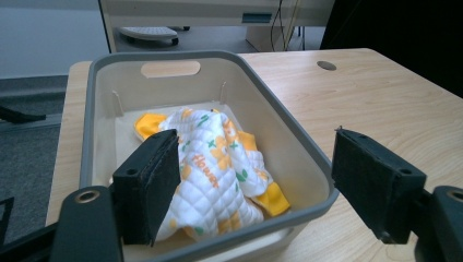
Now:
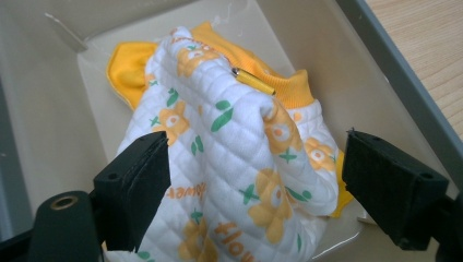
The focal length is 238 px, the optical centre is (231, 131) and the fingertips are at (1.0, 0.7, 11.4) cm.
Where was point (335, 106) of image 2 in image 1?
[271, 159]
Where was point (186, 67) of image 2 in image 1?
[187, 113]
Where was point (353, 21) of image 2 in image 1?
[273, 105]
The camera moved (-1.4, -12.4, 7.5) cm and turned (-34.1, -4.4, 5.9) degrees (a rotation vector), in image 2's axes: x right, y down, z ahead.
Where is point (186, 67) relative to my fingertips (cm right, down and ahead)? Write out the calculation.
Same point in image 1: (187, 113)
Lens distortion: small
Without the rotation = (187, 113) rotated by (34.1, 4.4, -5.9) degrees = (187, -50)
Parallax in y = -50 - 67 = -117 px
Pixels from centre = -50 - 131 = -181 px
Depth = (focal length * move down - pixels from centre * move ahead) / parallax = (238 * (-12.4) - (-181) * 7.5) / (-117) = (-2951.2 - (-1357.5)) / (-117) = -1593.7 / (-117) = 13.6 cm
Right of the camera = (x - centre x) * depth / focal length = (186 - 231) * 13.6 / 238 = -2.6 cm
Down from the camera = (y - centre y) * depth / focal length = (67 - 131) * 13.6 / 238 = -3.7 cm
Offset = (right, down, depth) - fingertips = (-2.6, -3.7, 13.6) - (1.0, 0.7, 11.4) = (-3.6, -4.4, 2.2) cm
Between the fingers? no
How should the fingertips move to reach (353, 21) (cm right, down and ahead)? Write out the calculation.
Same point in image 1: (273, 105)
Lens distortion: small
Without the rotation = (273, 105) rotated by (34.1, 4.4, -5.9) degrees = (296, -81)
Parallax in y = -81 - 21 = -102 px
Pixels from centre = -81 - 131 = -212 px
Depth = (focal length * move down - pixels from centre * move ahead) / parallax = (238 * (-12.4) - (-212) * 7.5) / (-102) = (-2951.2 - (-1590)) / (-102) = -1361.2 / (-102) = 13.3 cm
Right of the camera = (x - centre x) * depth / focal length = (353 - 231) * 13.3 / 238 = 6.8 cm
Down from the camera = (y - centre y) * depth / focal length = (21 - 131) * 13.3 / 238 = -6.1 cm
Offset = (right, down, depth) - fingertips = (6.8, -6.1, 13.3) - (1.0, 0.7, 11.4) = (5.8, -6.8, 1.9) cm
Between the fingers? no
